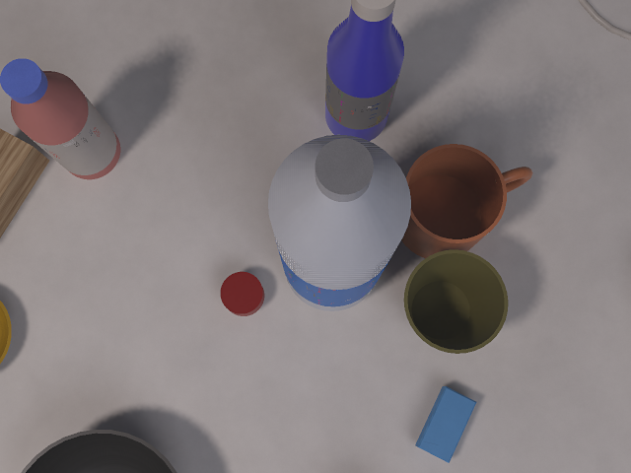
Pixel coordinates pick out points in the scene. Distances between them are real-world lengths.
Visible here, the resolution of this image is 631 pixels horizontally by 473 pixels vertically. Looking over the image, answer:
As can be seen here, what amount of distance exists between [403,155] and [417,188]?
36 millimetres

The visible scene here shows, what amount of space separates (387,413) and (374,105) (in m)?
0.268

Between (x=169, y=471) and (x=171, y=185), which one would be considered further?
(x=171, y=185)

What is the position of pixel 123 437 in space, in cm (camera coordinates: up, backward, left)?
(-16.3, -61.0, 15.6)

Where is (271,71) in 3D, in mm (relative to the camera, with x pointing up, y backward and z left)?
(160, -726, 42)

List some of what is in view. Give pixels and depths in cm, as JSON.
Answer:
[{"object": "block", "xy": [446, 424], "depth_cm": 64.2}]

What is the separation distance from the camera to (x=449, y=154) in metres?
0.639

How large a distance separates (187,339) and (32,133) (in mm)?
222

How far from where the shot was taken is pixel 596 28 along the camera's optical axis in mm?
735

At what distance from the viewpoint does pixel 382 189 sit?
1.384 ft

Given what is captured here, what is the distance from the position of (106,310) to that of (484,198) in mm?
356

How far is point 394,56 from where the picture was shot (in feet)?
1.850

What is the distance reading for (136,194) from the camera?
0.702m

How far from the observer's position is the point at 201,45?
73.1cm

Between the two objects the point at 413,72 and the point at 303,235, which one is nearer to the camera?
the point at 303,235

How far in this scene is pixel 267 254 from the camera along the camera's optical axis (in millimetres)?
691

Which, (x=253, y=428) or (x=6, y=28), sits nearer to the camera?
(x=253, y=428)

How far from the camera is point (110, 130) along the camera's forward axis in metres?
0.683
